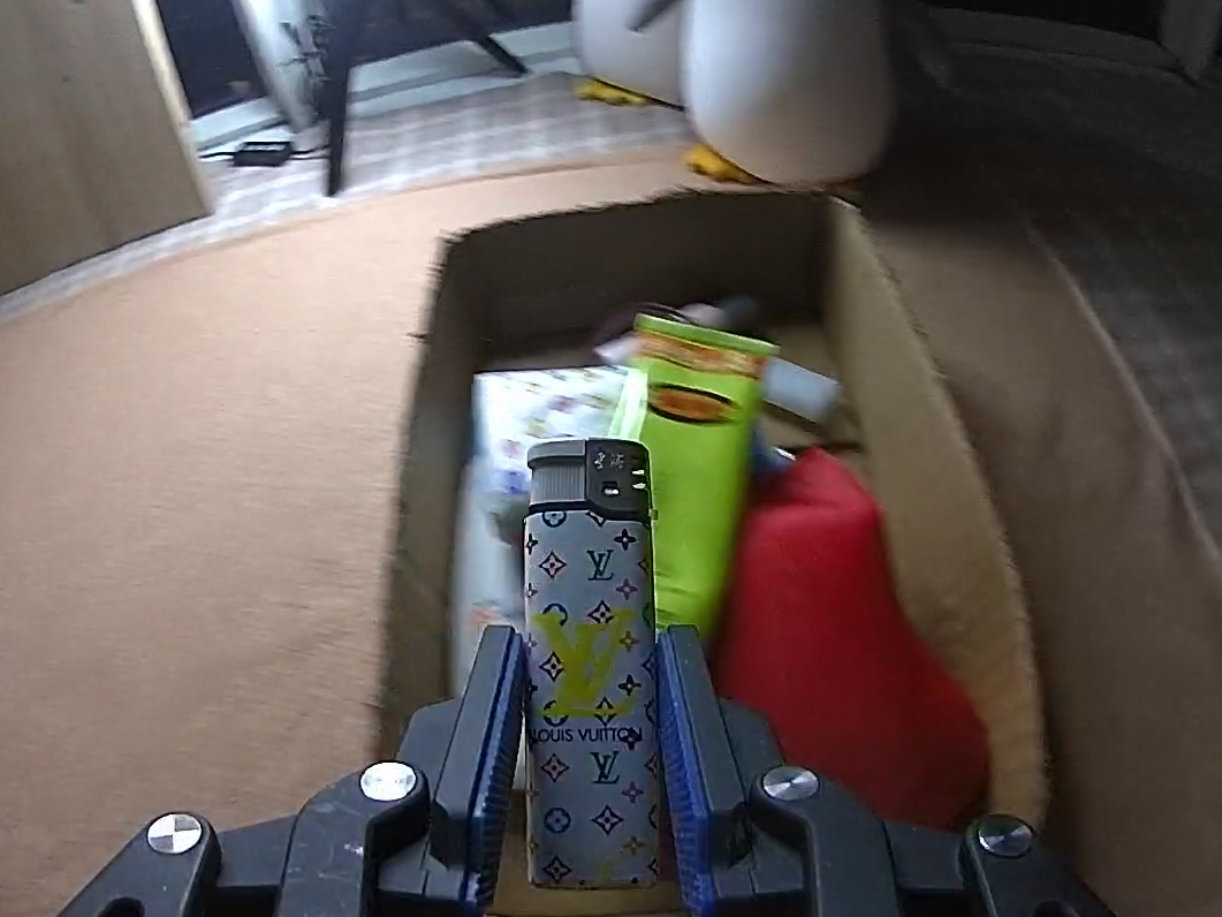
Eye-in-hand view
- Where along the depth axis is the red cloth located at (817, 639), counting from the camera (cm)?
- 17.5 centimeters
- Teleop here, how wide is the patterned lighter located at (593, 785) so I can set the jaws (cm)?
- 2.1 centimeters
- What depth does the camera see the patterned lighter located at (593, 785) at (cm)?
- 10.8 centimeters
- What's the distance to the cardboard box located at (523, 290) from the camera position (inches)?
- 12.2 inches
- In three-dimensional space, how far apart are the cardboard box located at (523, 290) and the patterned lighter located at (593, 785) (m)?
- 0.241 meters
